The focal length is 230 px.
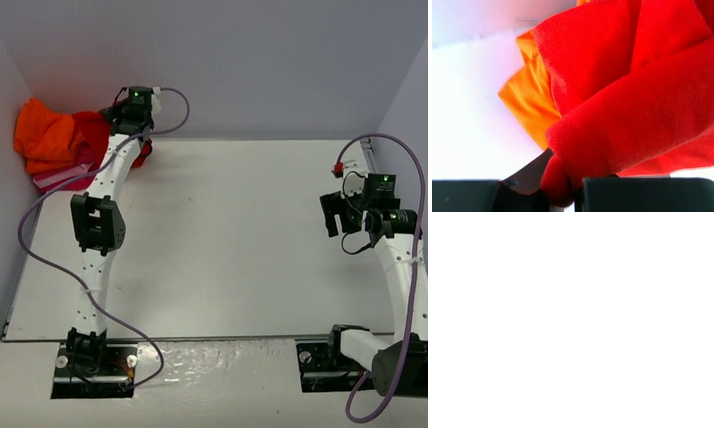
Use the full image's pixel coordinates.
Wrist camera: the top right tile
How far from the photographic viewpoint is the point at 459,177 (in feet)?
1.31

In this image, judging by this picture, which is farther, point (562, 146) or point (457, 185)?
point (562, 146)

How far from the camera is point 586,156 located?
9.1 cm

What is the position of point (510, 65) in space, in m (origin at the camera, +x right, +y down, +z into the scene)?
(-0.111, -0.071, 0.409)

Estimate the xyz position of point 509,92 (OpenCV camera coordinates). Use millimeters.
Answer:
(-99, -21, 361)

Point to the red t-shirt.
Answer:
(659, 83)

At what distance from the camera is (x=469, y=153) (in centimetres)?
40.0

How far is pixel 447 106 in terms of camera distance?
1.365 feet

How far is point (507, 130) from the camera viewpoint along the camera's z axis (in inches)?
15.79

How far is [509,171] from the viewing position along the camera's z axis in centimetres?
39.6

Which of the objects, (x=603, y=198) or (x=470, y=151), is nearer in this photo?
(x=603, y=198)

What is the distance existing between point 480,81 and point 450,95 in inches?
2.44

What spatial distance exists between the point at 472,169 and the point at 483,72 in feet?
0.56

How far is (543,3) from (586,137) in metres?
0.33

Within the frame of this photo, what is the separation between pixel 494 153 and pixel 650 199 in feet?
1.31

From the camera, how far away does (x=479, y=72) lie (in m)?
0.42

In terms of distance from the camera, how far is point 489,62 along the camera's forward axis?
1.362 feet

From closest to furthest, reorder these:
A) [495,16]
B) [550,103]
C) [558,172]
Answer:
[558,172] → [550,103] → [495,16]
